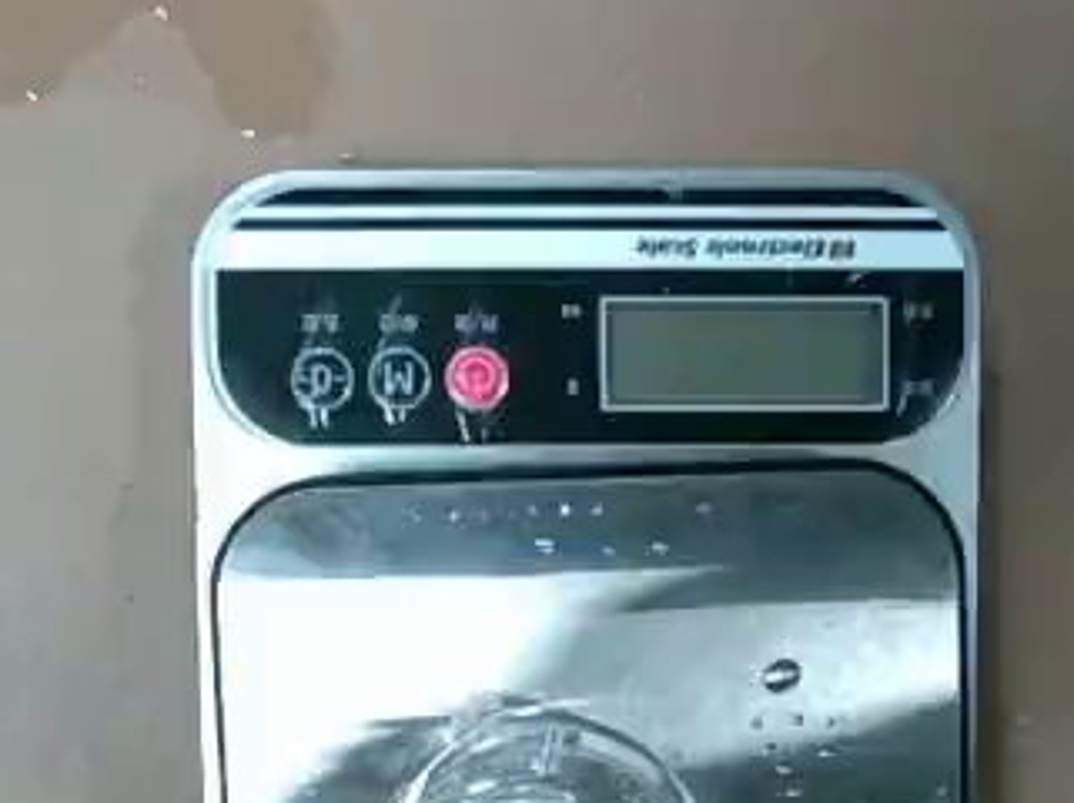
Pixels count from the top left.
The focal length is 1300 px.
Determine the physical width of the display @ [680, 352]. Answer in inches.
Answer: 0.8 inches
What's the distance from my viewpoint to the display @ [680, 352]? Answer in inches.
Answer: 9.6 inches
Camera distance of the balance @ [613, 446]? Answer in inches.
Answer: 9.6 inches
What's the physical length of the display @ [680, 352]? Answer in inches.
Answer: 2.1 inches
